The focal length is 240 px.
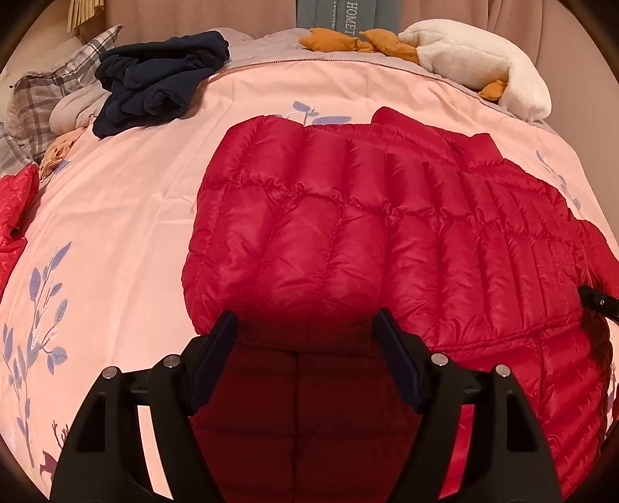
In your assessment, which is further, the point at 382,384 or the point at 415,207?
the point at 415,207

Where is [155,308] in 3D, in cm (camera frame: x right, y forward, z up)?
(-10.7, 14.0, -4.1)

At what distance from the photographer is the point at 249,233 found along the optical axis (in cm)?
12.4

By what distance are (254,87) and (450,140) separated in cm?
33.0

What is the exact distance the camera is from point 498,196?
0.157 metres

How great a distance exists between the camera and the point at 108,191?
21.9 centimetres

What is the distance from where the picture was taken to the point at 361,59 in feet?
1.101

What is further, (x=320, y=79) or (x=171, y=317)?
(x=320, y=79)

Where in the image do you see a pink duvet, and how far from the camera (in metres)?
(128,216), 0.193 metres

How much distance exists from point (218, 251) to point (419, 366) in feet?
0.357

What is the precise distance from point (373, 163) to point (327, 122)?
0.587 ft

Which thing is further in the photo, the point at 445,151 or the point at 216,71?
the point at 216,71

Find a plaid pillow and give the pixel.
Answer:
(50, 85)

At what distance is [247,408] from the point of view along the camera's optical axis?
0.091m

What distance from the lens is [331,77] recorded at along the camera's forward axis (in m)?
0.330

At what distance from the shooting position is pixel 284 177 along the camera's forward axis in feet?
0.456

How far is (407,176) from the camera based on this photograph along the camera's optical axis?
159mm

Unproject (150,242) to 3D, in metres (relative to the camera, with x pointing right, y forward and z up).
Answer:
(-0.137, 0.174, 0.008)

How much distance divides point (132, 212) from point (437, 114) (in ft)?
1.621
